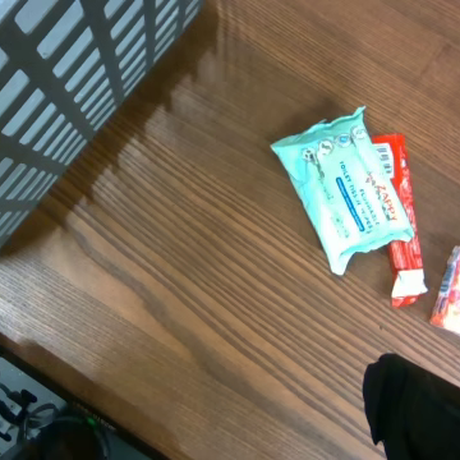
Q: In order to align with the red packet @ <389, 145>, should the arm translate left or right?
A: right
Q: Say whether the arm needs to shift left or right to align with the wipes pack.
A: right
Q: What is the remaining forward travel for the fingers to reach the red packet @ <389, 145>? Measure in centimeters. Digits only.
A: 29.4
